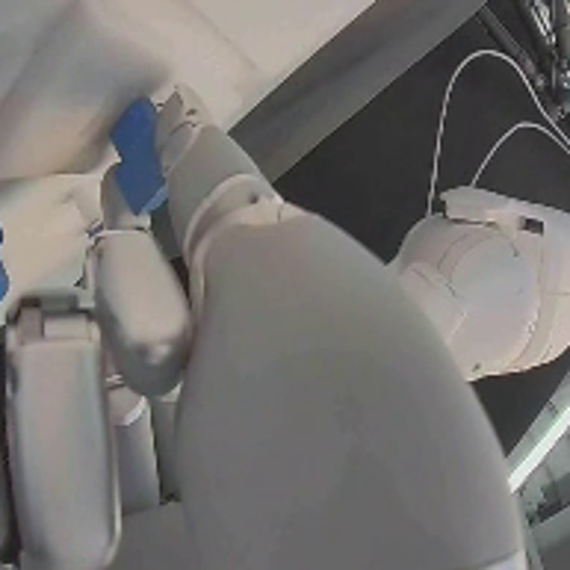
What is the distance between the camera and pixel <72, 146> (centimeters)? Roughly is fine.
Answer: 11 centimeters, roughly.
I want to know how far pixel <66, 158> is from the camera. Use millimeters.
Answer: Maybe 114 millimeters.
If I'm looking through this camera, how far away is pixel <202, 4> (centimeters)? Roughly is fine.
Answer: It's 10 centimeters away.
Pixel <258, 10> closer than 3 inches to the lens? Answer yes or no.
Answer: No
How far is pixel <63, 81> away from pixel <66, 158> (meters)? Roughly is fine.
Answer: I'd say 0.03 meters.
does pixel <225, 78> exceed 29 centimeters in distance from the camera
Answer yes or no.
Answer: No
